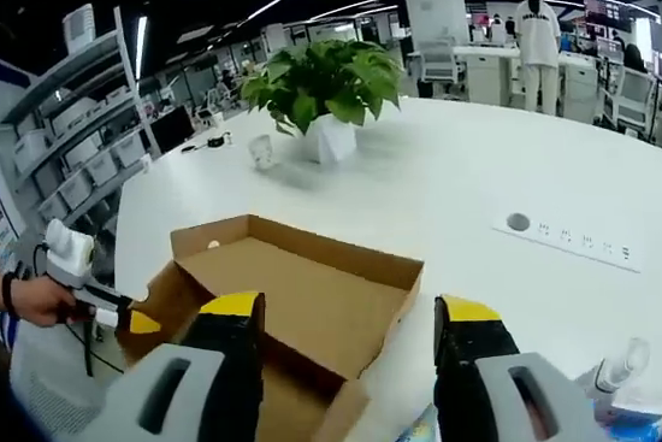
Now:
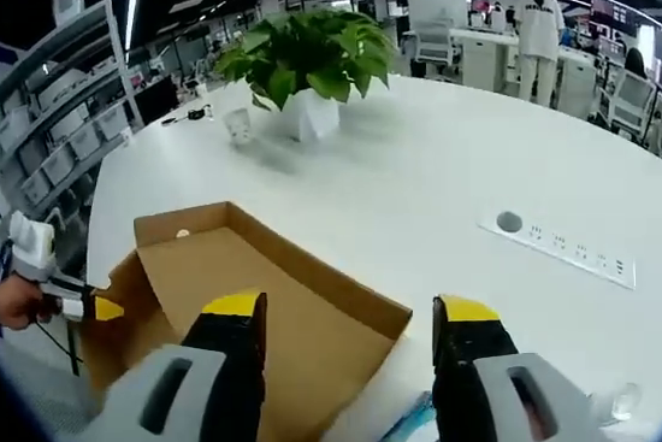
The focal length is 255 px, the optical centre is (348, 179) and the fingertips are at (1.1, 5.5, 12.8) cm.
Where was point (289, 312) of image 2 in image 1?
[321, 298]
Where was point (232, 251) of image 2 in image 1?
[265, 255]
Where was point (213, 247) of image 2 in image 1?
[246, 253]
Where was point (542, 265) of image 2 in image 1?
[550, 258]
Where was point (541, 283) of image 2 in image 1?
[550, 273]
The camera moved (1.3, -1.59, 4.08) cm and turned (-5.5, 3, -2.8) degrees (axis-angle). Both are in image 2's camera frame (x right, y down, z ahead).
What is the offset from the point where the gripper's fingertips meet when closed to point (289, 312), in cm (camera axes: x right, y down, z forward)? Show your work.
In image 1: (321, 298)
Lens distortion: too large to triangulate
Estimated depth: about 20.7 cm
Right of the camera: about -5.5 cm
Down from the camera: about 12.3 cm
Offset = (right, down, depth) - fingertips = (-5.5, 12.3, 20.7) - (1.1, 5.5, 12.8) = (-6.6, 6.8, 7.9) cm
Between the fingers? no
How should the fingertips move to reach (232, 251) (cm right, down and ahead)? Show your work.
In image 1: (265, 255)
Lens distortion: too large to triangulate
Estimated depth: about 28.9 cm
Right of the camera: about -14.6 cm
Down from the camera: about 9.1 cm
Offset = (right, down, depth) - fingertips = (-14.6, 9.1, 28.9) - (1.1, 5.5, 12.8) = (-15.7, 3.6, 16.1) cm
Between the fingers? no
